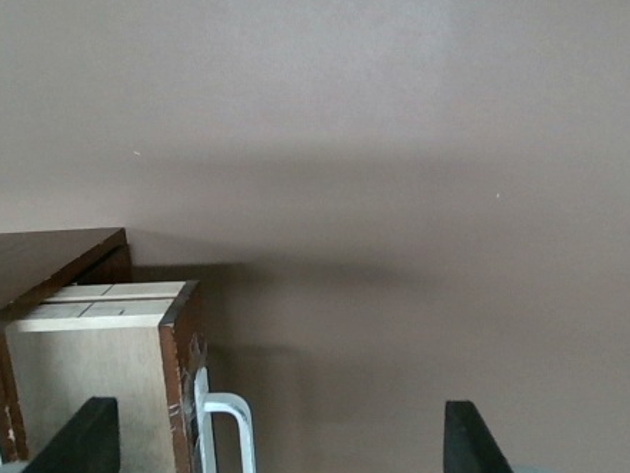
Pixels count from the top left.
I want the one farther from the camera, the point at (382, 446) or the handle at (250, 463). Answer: The point at (382, 446).
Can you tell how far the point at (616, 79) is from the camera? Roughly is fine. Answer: 463 mm.
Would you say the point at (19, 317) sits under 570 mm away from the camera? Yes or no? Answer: Yes.
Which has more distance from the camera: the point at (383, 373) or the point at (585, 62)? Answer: The point at (383, 373).
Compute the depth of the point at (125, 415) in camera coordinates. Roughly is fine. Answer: 374 mm.
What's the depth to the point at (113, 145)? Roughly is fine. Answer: 498 mm.
